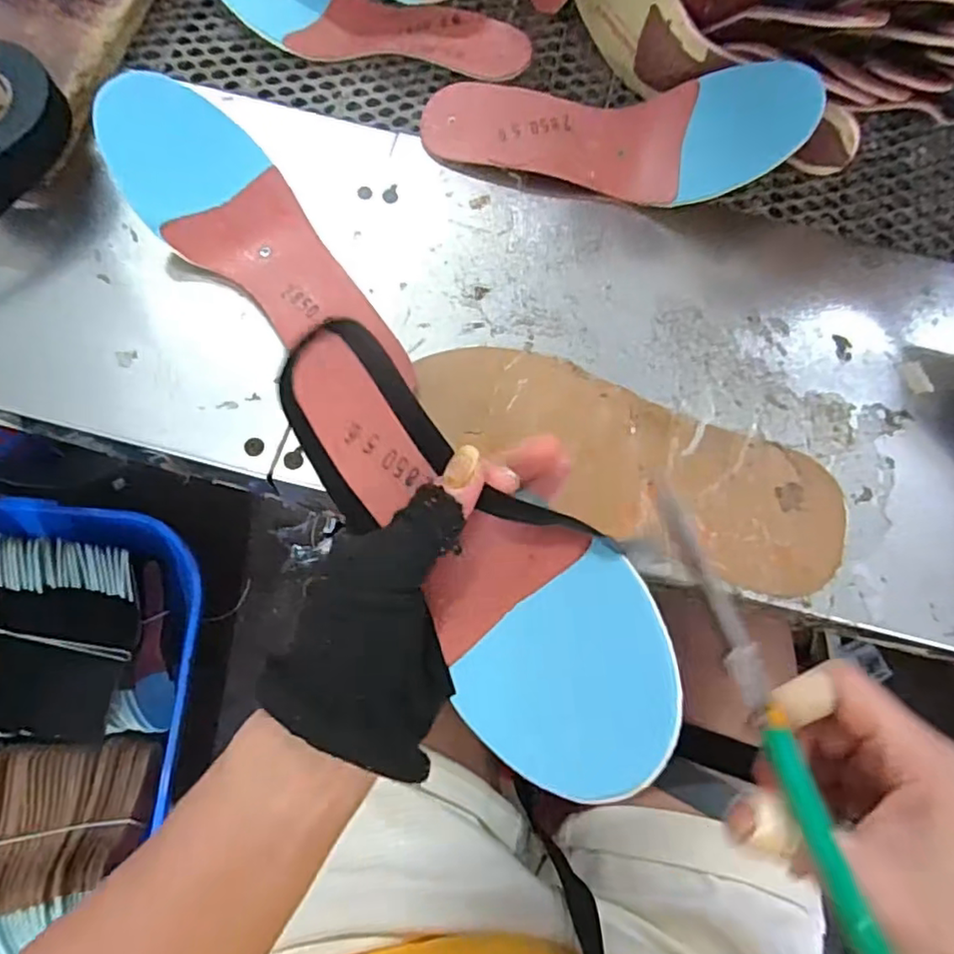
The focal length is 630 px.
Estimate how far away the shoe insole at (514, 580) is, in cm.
23.7
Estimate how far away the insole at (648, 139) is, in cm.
35.8
